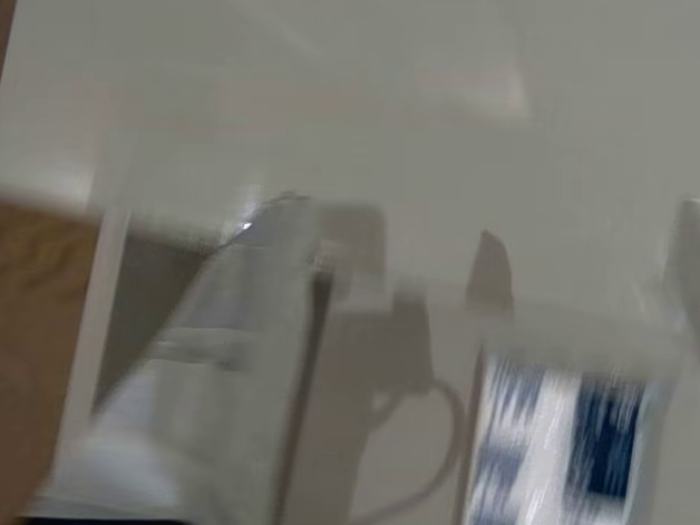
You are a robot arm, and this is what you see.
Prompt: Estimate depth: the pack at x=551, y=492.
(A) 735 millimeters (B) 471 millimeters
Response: B

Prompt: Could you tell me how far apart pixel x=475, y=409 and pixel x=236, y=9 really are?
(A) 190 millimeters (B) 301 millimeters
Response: B

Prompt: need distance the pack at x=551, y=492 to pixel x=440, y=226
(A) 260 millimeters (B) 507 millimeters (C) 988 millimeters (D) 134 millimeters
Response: A

